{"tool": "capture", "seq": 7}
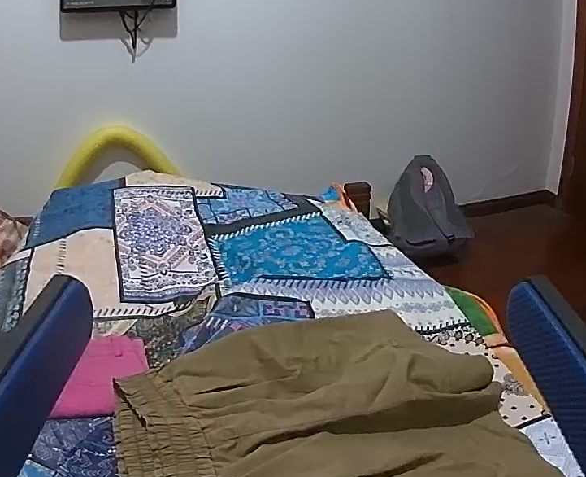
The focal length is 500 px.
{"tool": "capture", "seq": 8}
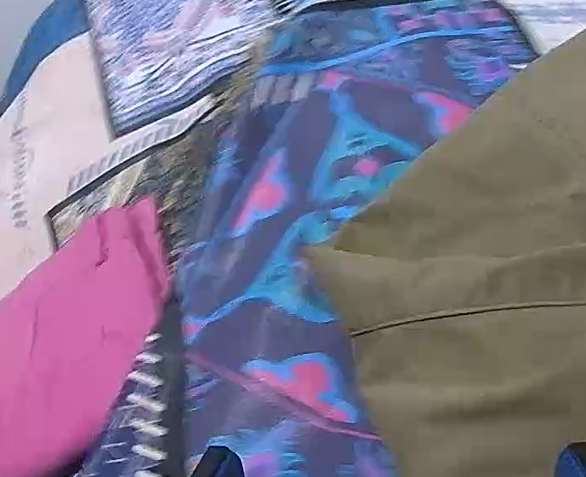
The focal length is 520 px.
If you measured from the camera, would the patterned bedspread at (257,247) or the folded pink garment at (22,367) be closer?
the patterned bedspread
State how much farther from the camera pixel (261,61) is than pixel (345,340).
approx. 0.08 m
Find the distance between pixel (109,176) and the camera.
approx. 0.39 m
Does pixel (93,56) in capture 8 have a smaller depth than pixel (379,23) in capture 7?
yes
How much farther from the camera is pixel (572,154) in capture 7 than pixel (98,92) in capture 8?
1.81 m
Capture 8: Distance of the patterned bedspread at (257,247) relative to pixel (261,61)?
approx. 0.10 m
